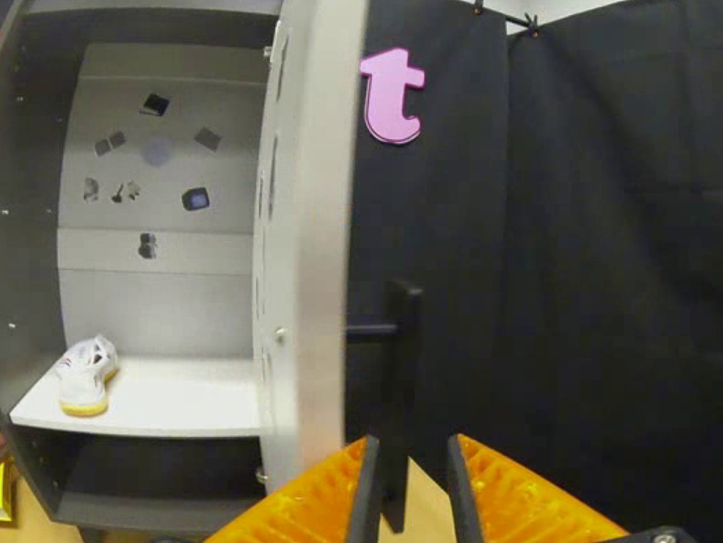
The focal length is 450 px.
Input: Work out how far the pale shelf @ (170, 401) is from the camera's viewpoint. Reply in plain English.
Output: 50.9 cm or so.
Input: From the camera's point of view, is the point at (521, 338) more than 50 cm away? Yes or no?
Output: yes
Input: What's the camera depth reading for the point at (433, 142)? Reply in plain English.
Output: I'd estimate 108.8 cm.
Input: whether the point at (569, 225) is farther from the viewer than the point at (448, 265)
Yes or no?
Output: no
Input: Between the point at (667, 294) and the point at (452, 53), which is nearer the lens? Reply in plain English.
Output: the point at (667, 294)
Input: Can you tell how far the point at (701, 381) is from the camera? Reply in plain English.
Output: 64.9 cm, roughly.
